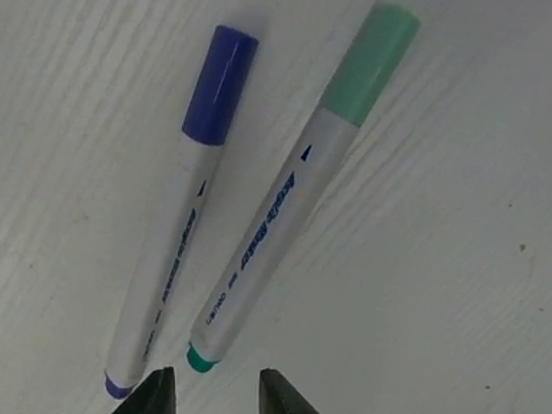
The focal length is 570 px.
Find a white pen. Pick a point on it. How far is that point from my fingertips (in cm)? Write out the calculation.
Where the fingertips would meet: at (215, 356), depth ≈ 14.9 cm
White pen: at (230, 56), depth ≈ 15.0 cm
Forward = object depth - fingertip depth = 15.0 - 14.9 = 0.1 cm
Right of the fingertips ≈ 0.4 cm
Down from the fingertips ≈ -8.0 cm
Total distance = √(forward² + right² + down²) = √(0.1² + 0.4² + (-8.0)²) = 8.0 cm
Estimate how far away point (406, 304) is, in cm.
19.0
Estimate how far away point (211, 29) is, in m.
0.154
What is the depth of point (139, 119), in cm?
16.5
